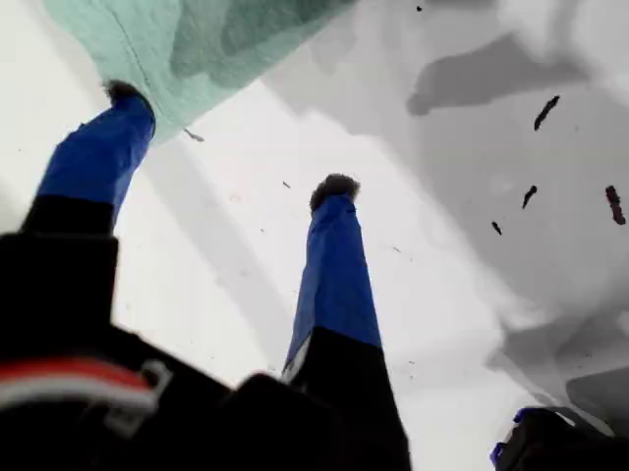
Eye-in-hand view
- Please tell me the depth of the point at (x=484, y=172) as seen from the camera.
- 15.8 cm
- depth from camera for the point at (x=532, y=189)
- 15.7 cm
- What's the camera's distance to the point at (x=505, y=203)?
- 16.3 cm
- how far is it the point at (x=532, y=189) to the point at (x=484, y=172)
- 1.6 cm
